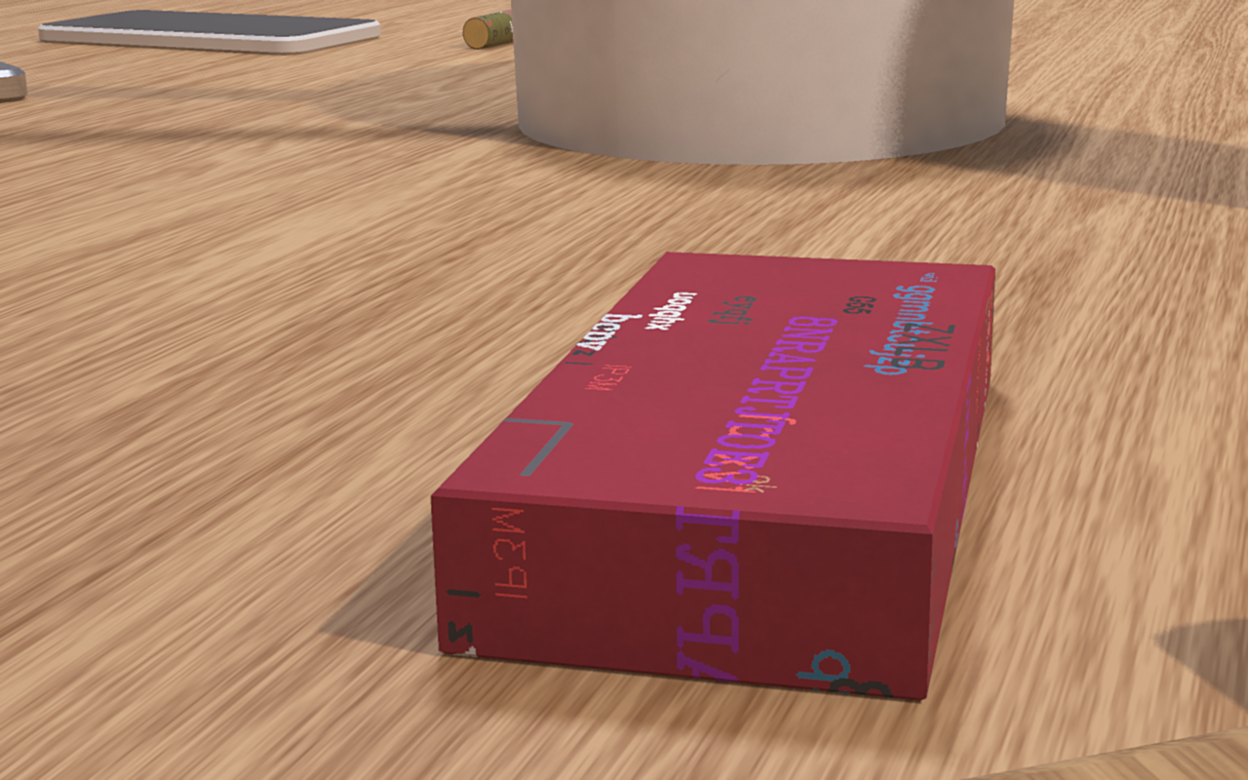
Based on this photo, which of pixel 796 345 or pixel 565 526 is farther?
pixel 796 345

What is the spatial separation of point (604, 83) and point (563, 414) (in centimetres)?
31.8

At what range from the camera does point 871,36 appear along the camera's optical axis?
53.9cm

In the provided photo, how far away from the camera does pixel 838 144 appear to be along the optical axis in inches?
21.53

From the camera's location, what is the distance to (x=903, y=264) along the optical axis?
1.091 ft

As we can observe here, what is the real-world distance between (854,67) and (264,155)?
0.186 metres

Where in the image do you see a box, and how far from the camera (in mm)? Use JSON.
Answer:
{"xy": [732, 480], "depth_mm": 228}

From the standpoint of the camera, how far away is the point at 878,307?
1.000ft

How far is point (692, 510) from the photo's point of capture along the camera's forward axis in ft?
0.721

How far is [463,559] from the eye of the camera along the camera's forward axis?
229 mm

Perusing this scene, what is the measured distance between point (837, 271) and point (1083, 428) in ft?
0.169

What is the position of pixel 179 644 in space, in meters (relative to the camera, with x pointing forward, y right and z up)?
(0.239, -0.058, -0.033)

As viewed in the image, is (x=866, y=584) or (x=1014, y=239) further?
(x=1014, y=239)

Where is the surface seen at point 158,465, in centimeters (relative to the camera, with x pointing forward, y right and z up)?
(30.4, -7.8, -1.3)

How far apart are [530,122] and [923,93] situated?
128mm

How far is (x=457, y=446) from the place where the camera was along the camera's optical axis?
0.311 metres

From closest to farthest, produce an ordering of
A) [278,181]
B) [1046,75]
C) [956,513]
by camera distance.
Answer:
[956,513] < [278,181] < [1046,75]

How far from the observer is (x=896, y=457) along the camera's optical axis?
0.235 m
